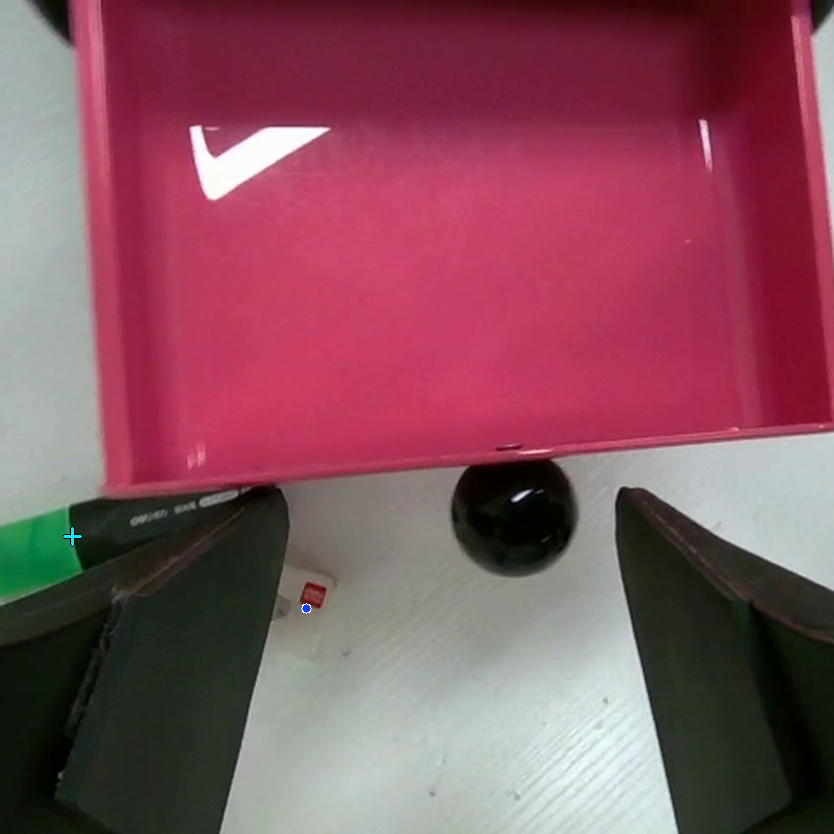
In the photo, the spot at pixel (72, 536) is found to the left of the gripper.
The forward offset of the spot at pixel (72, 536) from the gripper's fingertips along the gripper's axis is 4.1 centimetres.
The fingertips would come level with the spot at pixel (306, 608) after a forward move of 2.9 centimetres.
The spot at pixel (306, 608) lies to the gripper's left.
